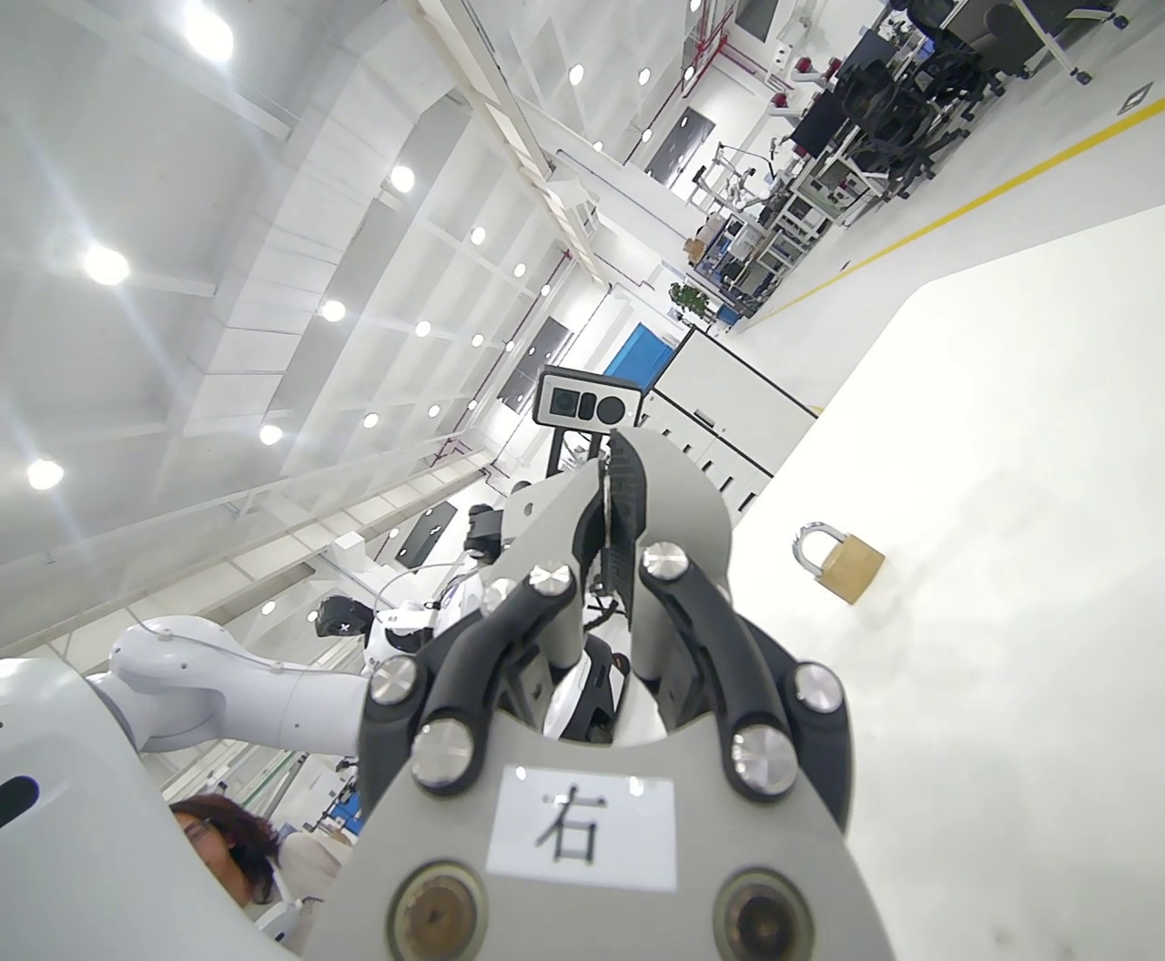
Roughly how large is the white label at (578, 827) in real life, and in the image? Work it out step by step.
Real size ≈ 2.3 cm
Edges: (495, 820), (675, 837)
Size in the image = √((675 − 495)² + (837 − 820)²) = 181 px
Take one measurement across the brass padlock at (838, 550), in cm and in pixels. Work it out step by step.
Real size ≈ 4.2 cm
Edges: (817, 582), (850, 534)
Size in the image = √((850 − 817)² + (582 − 534)²) = 58 px
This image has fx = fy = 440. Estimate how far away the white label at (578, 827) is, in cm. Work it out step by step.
Distance = focal length × real size ÷ size in the image = 440 × 2.3 ÷ 181 = 5.6 cm
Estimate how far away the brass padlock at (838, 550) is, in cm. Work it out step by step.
Distance = focal length × real size ÷ size in the image = 440 × 4.2 ÷ 58 = 31.9 cm
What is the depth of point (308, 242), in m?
3.325
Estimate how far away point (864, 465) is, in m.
0.404
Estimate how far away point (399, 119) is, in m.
3.280
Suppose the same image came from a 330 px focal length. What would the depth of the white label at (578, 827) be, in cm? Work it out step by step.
Distance = focal length × real size ÷ size in the image = 330 × 2.3 ÷ 181 = 4.2 cm
